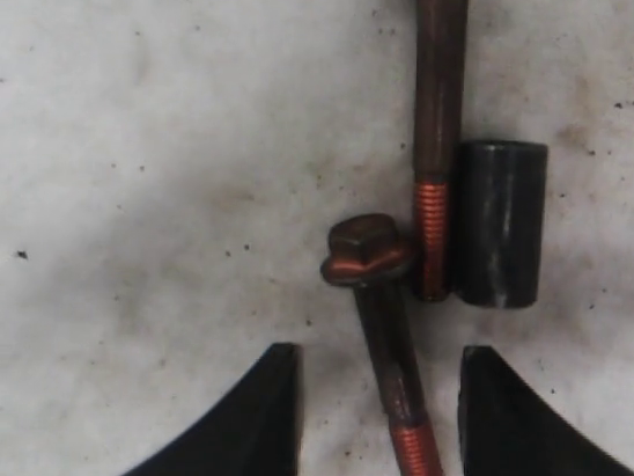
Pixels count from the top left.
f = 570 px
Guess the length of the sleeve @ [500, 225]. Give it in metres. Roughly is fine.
0.03 metres
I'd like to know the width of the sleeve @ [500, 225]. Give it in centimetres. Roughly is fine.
2 centimetres
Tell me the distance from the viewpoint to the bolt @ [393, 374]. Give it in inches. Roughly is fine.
5 inches
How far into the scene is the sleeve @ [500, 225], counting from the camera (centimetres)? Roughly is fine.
11 centimetres
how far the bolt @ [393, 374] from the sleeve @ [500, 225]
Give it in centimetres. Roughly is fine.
4 centimetres
